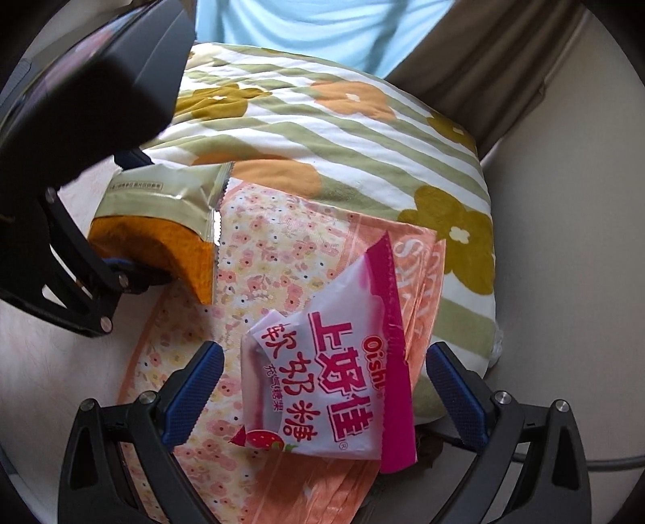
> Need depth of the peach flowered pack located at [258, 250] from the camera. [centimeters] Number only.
17.7
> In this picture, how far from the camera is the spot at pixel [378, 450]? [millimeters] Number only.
84
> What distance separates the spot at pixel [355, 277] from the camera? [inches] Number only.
4.3
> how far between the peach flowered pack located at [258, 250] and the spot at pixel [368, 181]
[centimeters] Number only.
37.0
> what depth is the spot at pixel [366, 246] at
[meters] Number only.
0.199
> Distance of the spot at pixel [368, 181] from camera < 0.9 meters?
Yes
